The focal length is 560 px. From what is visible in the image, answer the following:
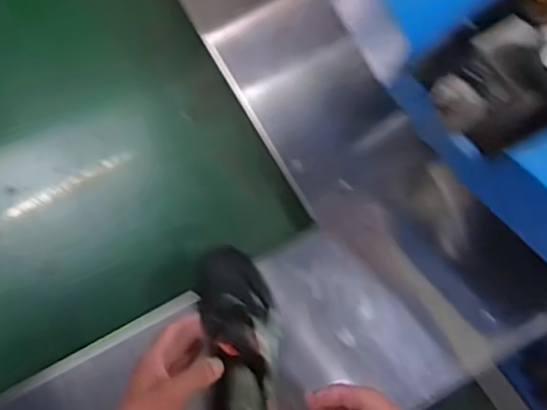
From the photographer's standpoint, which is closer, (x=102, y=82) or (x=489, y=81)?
(x=489, y=81)

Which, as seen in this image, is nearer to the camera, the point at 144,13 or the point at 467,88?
the point at 467,88

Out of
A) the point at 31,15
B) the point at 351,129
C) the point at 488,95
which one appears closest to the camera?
the point at 488,95

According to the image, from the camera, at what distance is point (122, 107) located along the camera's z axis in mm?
804

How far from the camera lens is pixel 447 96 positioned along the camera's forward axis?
0.593 m

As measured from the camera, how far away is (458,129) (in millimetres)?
611

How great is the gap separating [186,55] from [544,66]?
46.6 centimetres

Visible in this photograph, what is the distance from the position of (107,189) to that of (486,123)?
1.659 feet

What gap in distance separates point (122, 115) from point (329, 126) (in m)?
0.311

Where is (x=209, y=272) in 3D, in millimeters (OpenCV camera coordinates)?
(-81, 82, 690)

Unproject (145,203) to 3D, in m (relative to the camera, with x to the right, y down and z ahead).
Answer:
(-0.189, -0.002, 0.800)

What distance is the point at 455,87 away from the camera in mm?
581

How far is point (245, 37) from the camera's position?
31.49 inches

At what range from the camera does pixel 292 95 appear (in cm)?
83.5

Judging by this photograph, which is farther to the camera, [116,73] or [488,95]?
[116,73]

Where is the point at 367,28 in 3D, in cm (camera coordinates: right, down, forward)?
(11.0, -20.9, 65.7)

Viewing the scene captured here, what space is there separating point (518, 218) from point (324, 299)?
0.789ft

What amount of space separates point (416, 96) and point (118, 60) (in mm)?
423

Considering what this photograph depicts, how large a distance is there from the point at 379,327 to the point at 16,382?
1.490 ft

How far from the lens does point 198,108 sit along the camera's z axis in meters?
0.802

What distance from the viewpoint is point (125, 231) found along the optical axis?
78.9 centimetres

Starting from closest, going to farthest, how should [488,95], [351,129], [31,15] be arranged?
[488,95] → [31,15] → [351,129]

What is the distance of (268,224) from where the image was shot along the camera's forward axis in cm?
75.2
